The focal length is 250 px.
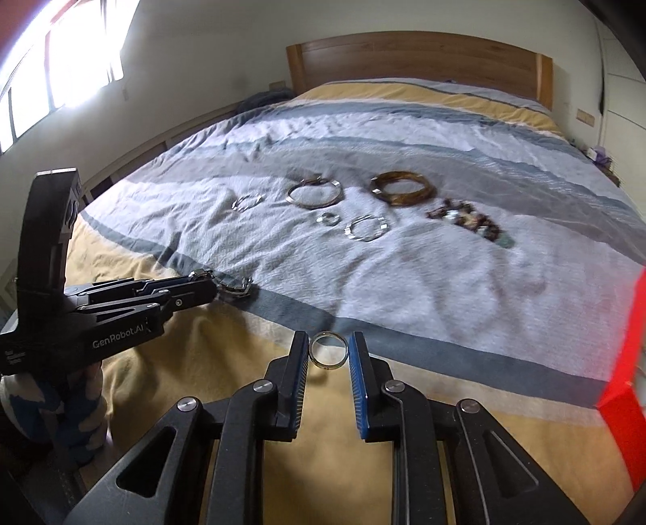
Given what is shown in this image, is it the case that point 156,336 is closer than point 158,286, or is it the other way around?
point 156,336

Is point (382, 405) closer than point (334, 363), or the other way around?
point (382, 405)

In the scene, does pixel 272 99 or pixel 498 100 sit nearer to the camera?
pixel 498 100

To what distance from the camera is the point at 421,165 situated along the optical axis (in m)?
0.33

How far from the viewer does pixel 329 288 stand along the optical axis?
0.613ft

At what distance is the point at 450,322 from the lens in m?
0.15

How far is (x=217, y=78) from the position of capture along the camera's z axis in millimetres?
1296

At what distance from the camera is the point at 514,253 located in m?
0.18

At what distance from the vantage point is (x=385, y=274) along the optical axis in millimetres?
187

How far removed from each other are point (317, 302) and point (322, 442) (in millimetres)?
98

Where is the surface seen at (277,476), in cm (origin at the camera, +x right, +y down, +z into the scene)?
(-2.6, 10.4, 9.6)

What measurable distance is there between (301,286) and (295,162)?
28.0 centimetres

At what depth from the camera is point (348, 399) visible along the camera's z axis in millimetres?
126

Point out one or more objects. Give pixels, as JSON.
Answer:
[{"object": "window", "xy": [60, 60]}, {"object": "small silver ring", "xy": [327, 351]}]

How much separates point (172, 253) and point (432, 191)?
0.31 m

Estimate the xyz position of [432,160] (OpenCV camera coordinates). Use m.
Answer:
(0.165, -0.181, 0.341)

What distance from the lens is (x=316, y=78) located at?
54.71 inches

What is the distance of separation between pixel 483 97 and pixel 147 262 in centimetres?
144.8
